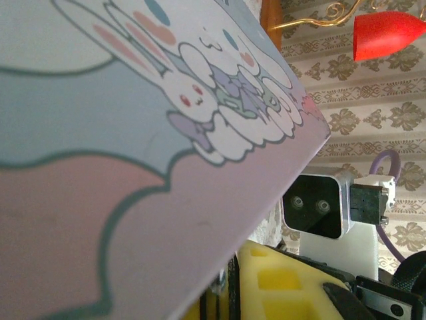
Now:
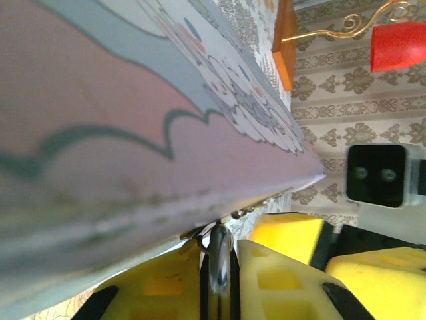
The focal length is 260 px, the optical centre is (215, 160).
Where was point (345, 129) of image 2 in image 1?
[331, 115]
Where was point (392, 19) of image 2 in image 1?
[373, 6]
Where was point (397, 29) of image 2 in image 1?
[377, 18]
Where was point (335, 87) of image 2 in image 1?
[320, 74]
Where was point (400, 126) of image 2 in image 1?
[381, 111]
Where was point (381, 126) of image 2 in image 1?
[364, 111]
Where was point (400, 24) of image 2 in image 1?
[380, 13]
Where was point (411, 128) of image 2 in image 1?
[392, 112]
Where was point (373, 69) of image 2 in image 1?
[355, 56]
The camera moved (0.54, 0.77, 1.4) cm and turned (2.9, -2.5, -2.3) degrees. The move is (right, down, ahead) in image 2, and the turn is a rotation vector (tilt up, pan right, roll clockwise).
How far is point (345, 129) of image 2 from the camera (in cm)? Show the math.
In image 1: (331, 115)
Lens distortion: small
Corrected for the turn = (331, 115) rotated by (-2.9, 2.5, 2.3) degrees = (345, 133)
Parallax in y = 133 - 129 = 4 px, too small to triangulate
Depth ≈ 64.9 cm
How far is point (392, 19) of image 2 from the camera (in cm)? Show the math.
In image 1: (373, 6)
Lens distortion: small
Corrected for the turn = (373, 6) rotated by (-2.9, 2.5, 2.3) degrees = (390, 26)
Parallax in y = 26 - 19 = 7 px, too small to triangulate
Depth ≈ 61.4 cm
